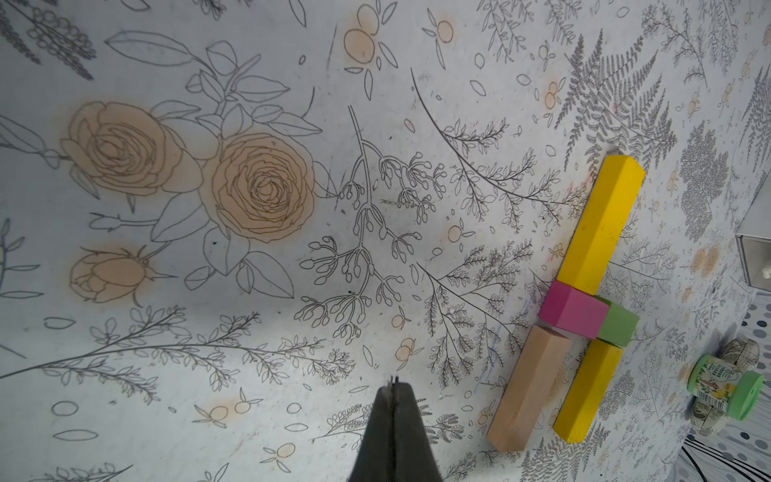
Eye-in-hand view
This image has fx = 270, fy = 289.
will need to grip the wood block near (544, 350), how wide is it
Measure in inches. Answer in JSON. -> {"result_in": 1.3}
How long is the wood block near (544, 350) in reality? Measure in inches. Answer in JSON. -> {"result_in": 3.8}
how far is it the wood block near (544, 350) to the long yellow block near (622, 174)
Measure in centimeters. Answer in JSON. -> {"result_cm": 12.6}
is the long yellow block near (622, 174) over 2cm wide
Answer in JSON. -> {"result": true}
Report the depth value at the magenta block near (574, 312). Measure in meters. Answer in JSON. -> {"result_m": 0.199}
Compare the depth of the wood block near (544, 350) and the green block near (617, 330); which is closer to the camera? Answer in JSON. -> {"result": "wood block"}
